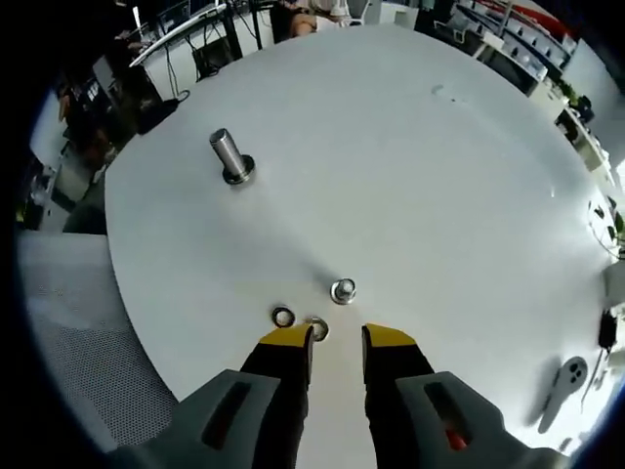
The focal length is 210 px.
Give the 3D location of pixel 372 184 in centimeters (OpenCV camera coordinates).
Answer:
(4.2, -4.9, 19.1)

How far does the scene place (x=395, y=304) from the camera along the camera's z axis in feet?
0.501

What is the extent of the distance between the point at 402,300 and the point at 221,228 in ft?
0.569

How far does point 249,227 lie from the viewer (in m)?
0.176

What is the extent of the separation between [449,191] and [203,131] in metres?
0.327

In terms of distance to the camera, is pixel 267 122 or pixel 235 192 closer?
pixel 235 192

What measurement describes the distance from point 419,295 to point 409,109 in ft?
0.804

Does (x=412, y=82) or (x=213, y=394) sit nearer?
(x=213, y=394)

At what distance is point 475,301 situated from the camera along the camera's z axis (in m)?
0.150

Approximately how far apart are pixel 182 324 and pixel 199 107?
0.338 m

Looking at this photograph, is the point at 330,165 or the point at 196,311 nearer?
the point at 196,311

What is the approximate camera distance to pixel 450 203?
0.184 m

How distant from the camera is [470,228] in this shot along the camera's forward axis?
0.175m

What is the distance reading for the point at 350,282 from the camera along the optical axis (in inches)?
6.16

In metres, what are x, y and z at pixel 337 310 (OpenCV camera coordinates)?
(0.007, 0.058, 0.152)

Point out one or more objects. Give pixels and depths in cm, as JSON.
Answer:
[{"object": "short upright stud", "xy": [343, 291], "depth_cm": 15.6}, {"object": "white table", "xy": [410, 176], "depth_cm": 19.5}]

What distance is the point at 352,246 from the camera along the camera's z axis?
0.170 meters

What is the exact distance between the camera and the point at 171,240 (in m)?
0.173
